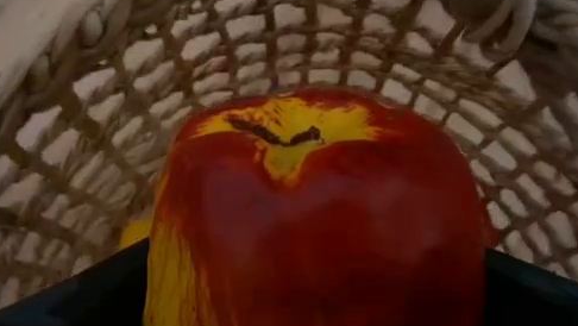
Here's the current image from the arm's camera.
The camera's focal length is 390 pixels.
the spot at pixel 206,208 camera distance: 0.067 metres
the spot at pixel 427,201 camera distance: 0.070 metres
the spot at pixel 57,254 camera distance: 0.202 metres
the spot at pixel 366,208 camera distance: 0.066 metres
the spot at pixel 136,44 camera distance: 0.140 metres
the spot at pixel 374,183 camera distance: 0.068 metres
